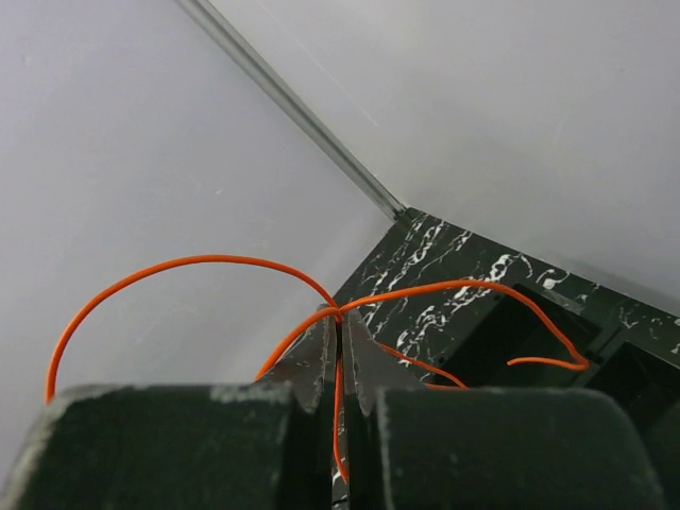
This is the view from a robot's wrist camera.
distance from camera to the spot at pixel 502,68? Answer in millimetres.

That's 265 millimetres.

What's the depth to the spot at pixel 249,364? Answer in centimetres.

85.0 centimetres.

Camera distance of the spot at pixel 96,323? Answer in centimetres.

About 70.7 centimetres from the camera.

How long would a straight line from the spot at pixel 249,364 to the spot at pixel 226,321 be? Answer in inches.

4.5 inches or so.

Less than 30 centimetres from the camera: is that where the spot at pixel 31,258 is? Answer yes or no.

no

